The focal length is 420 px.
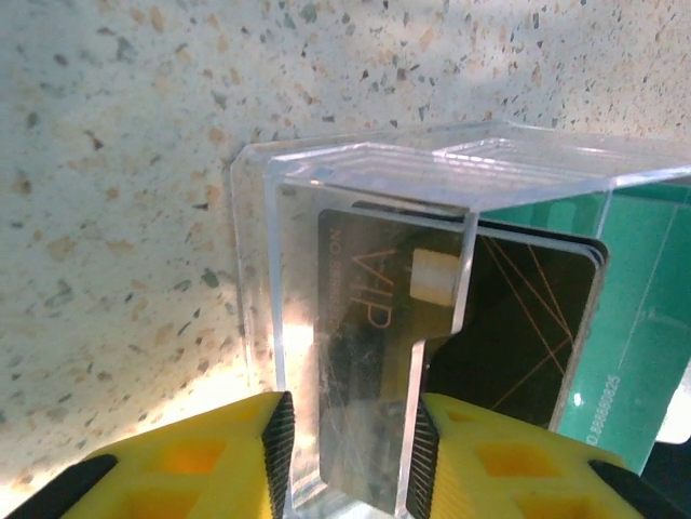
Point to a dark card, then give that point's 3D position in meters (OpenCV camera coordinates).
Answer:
(519, 324), at (0.034, 0.013, 0.082)

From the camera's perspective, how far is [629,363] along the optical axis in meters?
0.108

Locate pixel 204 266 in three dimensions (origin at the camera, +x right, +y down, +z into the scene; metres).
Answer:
(-0.030, 0.002, 0.088)

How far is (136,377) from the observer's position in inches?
3.44

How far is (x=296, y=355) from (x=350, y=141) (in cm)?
5.6

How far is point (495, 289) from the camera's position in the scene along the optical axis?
82 millimetres

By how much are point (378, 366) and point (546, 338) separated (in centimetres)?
3.6

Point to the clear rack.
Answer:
(356, 173)

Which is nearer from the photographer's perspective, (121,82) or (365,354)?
(121,82)

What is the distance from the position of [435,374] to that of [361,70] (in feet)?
0.232

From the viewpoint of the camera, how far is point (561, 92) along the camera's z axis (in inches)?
6.00

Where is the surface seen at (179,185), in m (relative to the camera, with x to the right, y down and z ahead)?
(-0.031, -0.014, 0.080)

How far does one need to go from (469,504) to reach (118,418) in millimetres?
72

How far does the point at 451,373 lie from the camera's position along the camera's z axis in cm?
9.1

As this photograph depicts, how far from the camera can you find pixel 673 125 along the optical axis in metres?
0.237

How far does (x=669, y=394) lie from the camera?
0.105 meters

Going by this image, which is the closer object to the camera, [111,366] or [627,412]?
[111,366]

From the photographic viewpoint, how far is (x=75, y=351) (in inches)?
3.07

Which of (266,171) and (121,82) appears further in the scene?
(266,171)
